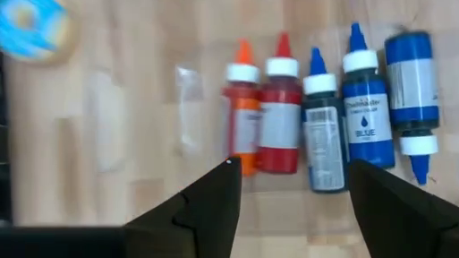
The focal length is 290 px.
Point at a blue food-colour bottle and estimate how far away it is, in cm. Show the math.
Position in the image: (364, 92)
Endpoints: (344, 98), (386, 94)
Size in the image = sqrt((386 - 344)^2 + (98 - 94)^2) = 42 px
Physical size ≈ 3.3 cm
Distance from the camera = focal length * physical size / size in the image = 290 * 3.3 / 42 = 22.8 cm
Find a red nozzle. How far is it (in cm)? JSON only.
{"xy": [283, 49], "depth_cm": 25.2}
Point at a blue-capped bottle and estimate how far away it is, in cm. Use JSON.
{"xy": [414, 109], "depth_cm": 22.1}
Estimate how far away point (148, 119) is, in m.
0.30
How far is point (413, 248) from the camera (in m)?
0.07
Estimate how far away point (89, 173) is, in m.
0.31
